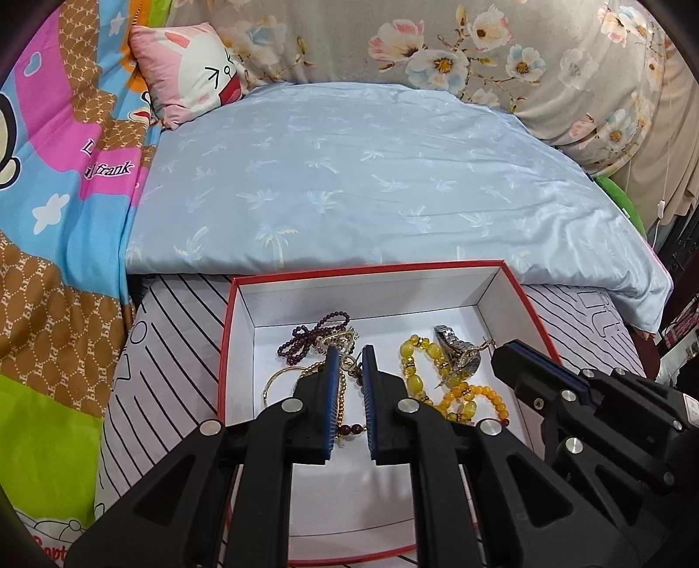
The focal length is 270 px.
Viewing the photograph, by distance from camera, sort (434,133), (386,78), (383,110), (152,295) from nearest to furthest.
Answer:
(152,295)
(434,133)
(383,110)
(386,78)

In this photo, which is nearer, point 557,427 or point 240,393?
point 557,427

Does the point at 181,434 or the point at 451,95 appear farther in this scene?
the point at 451,95

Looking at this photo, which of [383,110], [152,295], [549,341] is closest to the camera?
[549,341]

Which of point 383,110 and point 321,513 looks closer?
point 321,513

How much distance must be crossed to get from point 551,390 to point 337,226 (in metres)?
0.231

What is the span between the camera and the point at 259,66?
2.125ft

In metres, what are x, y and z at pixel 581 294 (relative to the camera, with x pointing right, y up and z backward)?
(0.336, -0.015, -0.282)

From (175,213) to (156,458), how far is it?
0.258 meters

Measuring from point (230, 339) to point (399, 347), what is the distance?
13.8 centimetres

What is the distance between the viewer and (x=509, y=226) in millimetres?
296

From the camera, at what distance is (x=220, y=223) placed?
0.834ft

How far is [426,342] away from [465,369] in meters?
0.043

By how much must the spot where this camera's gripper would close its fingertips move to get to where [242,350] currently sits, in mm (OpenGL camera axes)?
(-78, -13, -49)

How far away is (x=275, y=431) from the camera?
0.066m

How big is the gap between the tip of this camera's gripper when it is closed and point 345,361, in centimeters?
8.3

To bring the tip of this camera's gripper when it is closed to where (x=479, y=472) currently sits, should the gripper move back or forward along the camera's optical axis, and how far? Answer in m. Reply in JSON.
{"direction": "back", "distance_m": 0.076}

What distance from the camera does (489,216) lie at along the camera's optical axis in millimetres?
306

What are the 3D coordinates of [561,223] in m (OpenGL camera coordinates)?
(0.356, 0.102, -0.339)

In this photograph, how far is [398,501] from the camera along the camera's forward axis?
0.142 meters

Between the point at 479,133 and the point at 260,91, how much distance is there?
0.666 m

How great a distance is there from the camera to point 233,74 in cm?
58.3

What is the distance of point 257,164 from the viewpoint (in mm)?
339

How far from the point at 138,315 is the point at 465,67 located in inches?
42.96

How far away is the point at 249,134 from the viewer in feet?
1.382

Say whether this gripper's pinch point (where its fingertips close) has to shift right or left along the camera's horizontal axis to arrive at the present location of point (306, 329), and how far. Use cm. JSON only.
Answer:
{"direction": "left", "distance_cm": 3.4}

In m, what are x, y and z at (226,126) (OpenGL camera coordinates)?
(-0.262, 0.333, -0.456)
